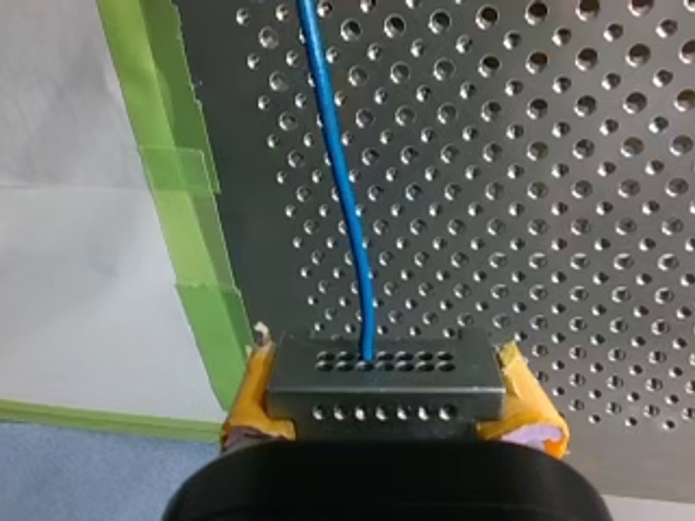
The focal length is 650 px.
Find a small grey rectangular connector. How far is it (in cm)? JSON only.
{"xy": [420, 394], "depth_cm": 11.1}
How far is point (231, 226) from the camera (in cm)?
37.2
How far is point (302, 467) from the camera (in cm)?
8.1
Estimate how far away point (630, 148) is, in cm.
29.5
